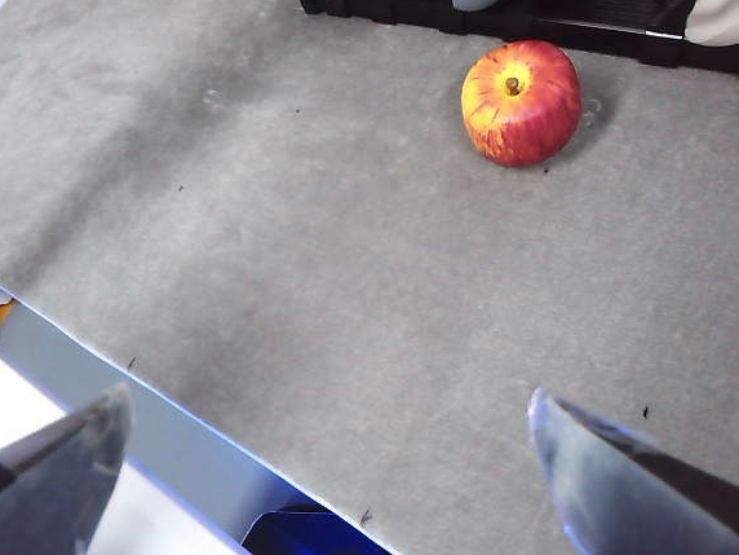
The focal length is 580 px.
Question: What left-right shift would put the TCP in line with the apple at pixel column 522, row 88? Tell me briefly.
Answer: Something like 11.1 centimeters right.

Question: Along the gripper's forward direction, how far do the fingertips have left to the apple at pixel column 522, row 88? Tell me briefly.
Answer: Around 25.0 centimeters to go.

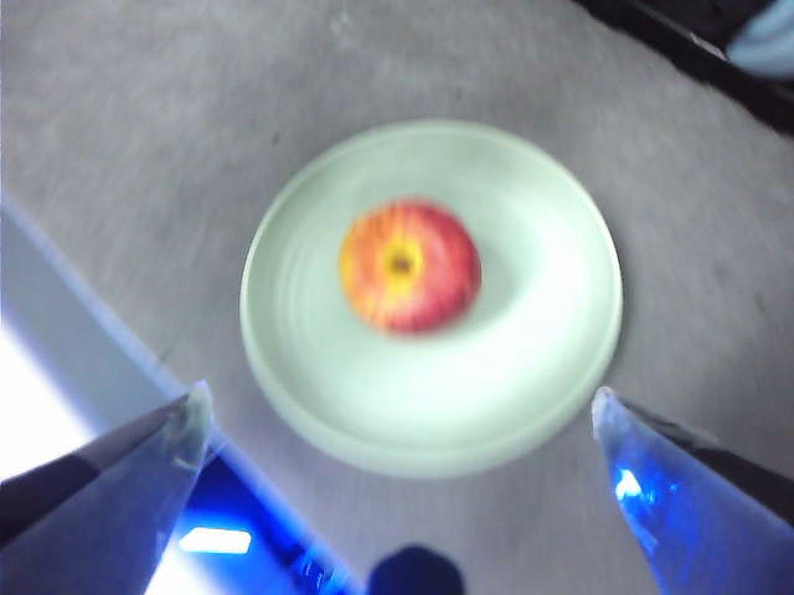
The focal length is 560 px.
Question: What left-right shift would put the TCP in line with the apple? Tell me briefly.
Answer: Something like 0.2 centimeters right.

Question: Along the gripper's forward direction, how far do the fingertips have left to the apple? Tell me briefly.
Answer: Around 14.4 centimeters to go.

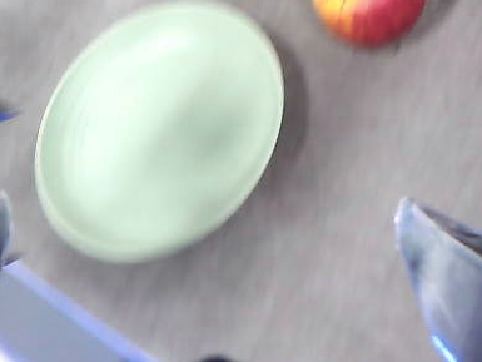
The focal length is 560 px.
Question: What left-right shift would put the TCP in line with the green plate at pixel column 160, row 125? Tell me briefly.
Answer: Something like 3.6 centimeters left.

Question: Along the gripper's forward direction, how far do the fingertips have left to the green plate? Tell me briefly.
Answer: Around 28.7 centimeters to go.

